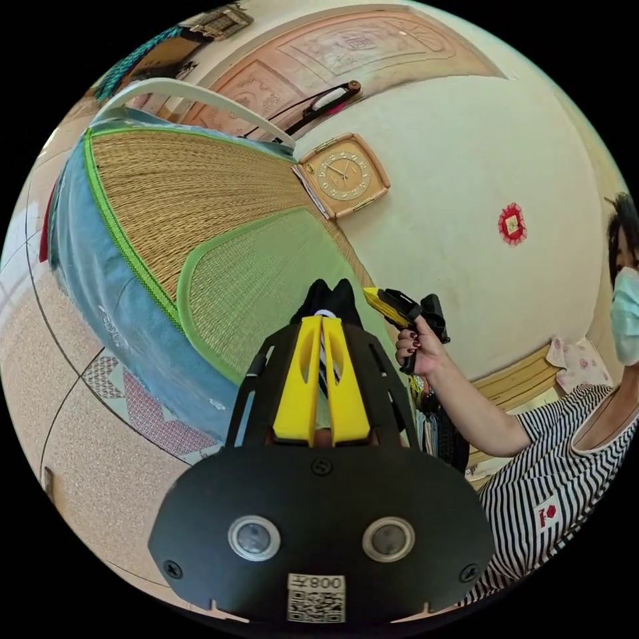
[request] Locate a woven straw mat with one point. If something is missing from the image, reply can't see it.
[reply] <192, 180>
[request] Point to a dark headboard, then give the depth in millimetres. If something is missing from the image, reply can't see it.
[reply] can't see it
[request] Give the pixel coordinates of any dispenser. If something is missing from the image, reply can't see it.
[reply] can't see it
